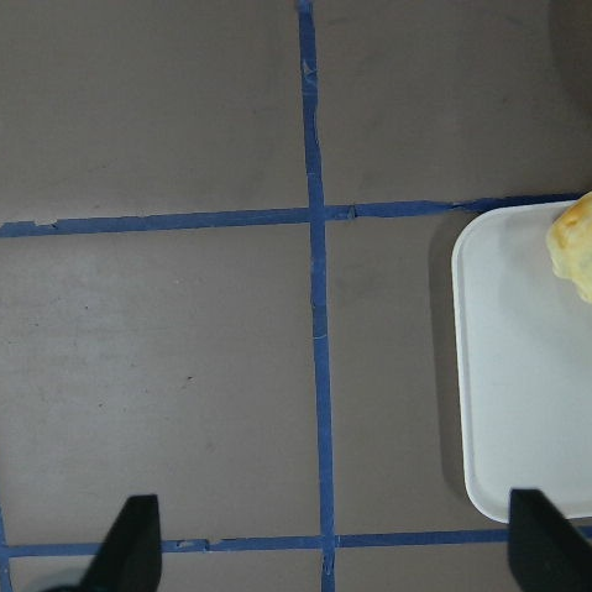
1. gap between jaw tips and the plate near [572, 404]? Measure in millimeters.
About 302mm.
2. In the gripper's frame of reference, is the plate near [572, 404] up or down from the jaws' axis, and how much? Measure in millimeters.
39mm down.
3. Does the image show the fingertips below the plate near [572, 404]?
Yes.
